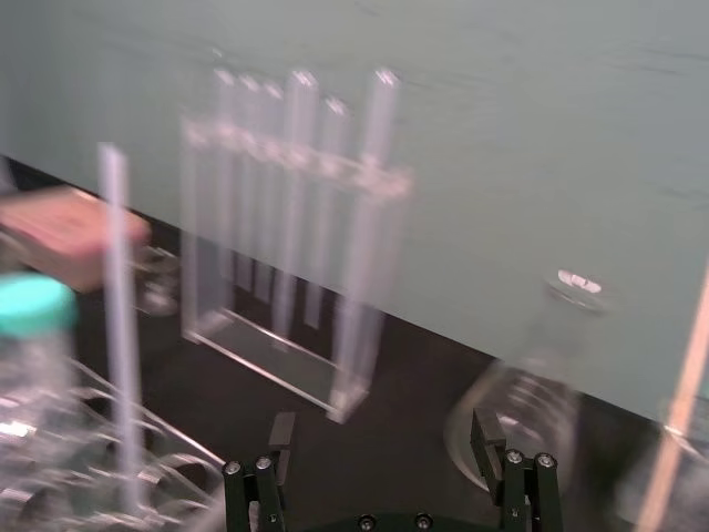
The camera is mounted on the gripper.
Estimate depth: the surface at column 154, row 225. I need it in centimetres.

About 57.0 centimeters from the camera.

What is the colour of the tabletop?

The tabletop is black.

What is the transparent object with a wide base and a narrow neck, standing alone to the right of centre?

It is a conical flask.

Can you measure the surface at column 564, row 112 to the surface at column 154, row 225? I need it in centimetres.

About 55.1 centimeters.

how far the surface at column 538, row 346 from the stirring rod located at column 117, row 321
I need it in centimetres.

Roughly 23.3 centimeters.

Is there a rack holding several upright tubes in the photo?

Yes, a clear rack holding several upright tubes is visible.

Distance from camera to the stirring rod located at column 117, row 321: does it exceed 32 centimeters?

No.

